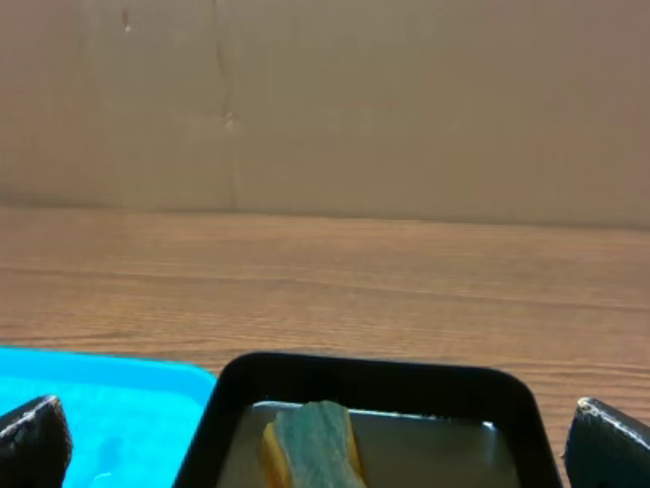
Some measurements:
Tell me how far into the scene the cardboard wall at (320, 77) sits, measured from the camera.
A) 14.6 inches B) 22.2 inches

B

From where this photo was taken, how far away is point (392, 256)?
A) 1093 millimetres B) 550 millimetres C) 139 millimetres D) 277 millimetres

B

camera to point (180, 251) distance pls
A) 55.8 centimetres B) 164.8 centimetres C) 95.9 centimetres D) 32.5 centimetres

A

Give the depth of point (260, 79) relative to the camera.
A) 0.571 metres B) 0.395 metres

A

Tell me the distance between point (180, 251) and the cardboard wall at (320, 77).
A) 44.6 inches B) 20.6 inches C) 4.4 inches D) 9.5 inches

D

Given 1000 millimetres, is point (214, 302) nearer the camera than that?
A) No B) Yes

B

